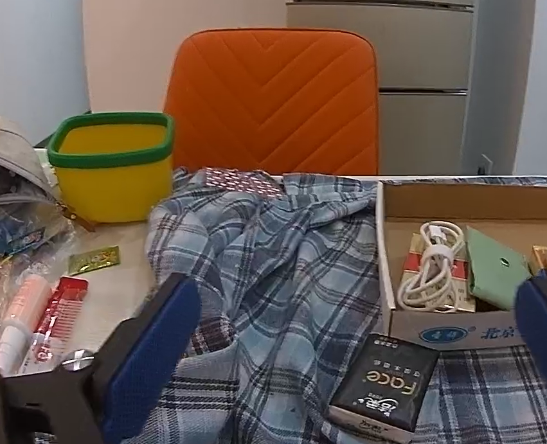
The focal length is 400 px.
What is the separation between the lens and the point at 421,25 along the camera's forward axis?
0.896 meters

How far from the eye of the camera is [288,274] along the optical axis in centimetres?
31.2

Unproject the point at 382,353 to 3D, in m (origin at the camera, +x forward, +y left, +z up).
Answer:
(0.222, -0.062, -0.080)

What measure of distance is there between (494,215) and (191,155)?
470 mm

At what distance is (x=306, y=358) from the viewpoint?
231 millimetres

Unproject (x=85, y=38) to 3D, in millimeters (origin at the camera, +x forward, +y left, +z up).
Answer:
(1452, 860, 743)

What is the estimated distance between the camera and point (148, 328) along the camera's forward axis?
8.7 centimetres

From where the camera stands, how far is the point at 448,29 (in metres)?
0.893

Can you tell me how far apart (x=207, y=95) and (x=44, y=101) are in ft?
9.684

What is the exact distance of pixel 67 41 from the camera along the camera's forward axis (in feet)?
9.507

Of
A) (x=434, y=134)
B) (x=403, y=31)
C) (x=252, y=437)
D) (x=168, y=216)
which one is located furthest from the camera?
(x=434, y=134)

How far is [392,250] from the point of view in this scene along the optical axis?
0.340 m

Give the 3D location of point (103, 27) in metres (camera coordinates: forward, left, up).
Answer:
(1.427, 0.763, 0.776)

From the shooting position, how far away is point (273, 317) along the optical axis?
0.287m

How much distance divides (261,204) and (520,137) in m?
1.115

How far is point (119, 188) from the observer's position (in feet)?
1.213

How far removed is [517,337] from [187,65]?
596 mm

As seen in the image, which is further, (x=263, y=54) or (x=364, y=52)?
(x=263, y=54)

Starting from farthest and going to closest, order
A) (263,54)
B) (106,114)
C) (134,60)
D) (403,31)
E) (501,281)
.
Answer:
(134,60) → (403,31) → (263,54) → (106,114) → (501,281)

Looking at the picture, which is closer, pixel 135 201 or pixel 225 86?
pixel 135 201

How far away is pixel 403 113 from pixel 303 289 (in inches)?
34.65

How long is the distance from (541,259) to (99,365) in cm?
32.8

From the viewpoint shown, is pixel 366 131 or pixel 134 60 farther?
pixel 134 60
